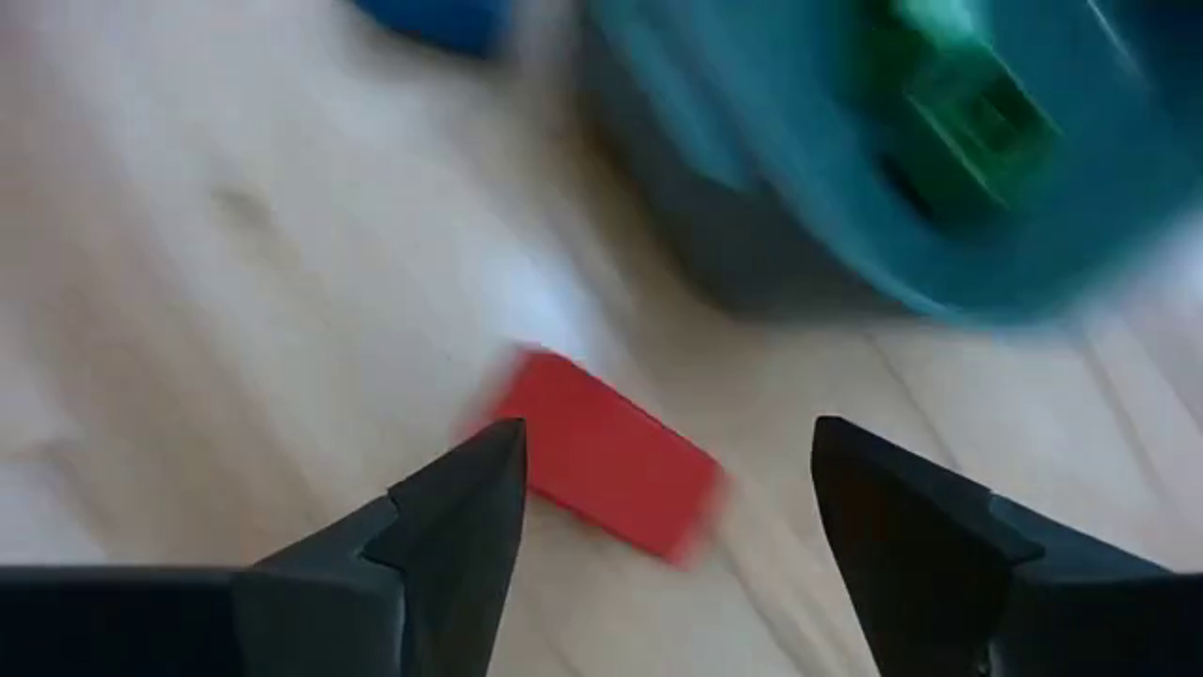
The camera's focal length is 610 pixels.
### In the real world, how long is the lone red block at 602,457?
6.3cm

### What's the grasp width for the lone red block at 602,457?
2.9cm

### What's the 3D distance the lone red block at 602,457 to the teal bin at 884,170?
11.6cm

